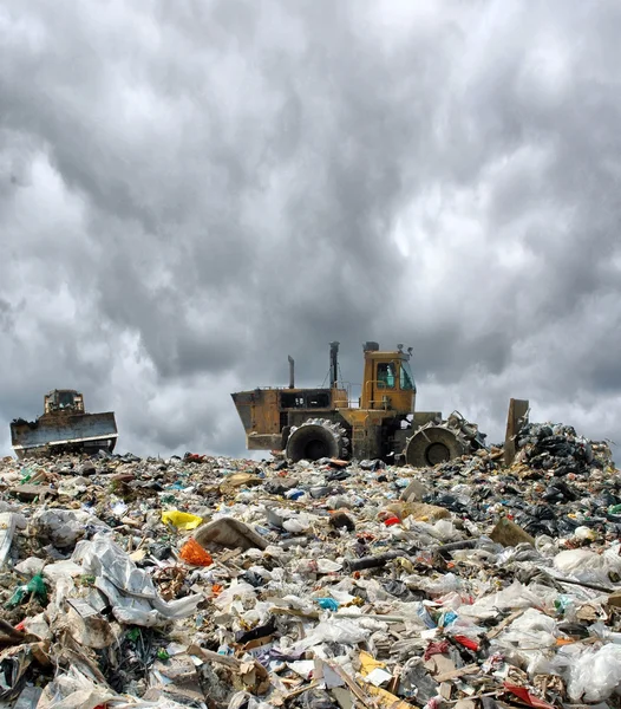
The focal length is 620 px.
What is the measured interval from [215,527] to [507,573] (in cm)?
259

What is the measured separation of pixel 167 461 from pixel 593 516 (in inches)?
366

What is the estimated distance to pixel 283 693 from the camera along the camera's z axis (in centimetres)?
333

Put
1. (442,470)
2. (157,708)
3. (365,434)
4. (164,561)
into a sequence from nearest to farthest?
1. (157,708)
2. (164,561)
3. (442,470)
4. (365,434)

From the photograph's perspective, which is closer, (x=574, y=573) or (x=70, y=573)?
(x=70, y=573)

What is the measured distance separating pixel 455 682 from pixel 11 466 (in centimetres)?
1203

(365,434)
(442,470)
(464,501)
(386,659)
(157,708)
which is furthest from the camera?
(365,434)

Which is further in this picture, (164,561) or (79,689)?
(164,561)

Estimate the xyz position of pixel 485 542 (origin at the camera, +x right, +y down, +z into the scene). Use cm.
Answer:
(180, 193, 630)

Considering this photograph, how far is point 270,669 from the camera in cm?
356

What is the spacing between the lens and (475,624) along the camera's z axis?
4.05 metres

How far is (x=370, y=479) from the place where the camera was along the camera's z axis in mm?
11273

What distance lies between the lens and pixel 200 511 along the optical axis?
746 centimetres

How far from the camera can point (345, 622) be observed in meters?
4.02

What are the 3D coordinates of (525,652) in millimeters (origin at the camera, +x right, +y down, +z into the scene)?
(1267, 1754, 3621)

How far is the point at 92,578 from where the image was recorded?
3.91 metres

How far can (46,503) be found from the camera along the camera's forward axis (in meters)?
7.12

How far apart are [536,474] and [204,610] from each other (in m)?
7.89

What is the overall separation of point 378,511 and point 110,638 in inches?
188

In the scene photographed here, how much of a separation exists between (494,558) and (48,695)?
4.14 metres

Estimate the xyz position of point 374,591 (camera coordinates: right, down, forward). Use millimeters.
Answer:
(490, 1804, 4691)

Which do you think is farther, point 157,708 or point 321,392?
point 321,392

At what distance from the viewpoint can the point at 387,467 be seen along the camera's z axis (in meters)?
12.9
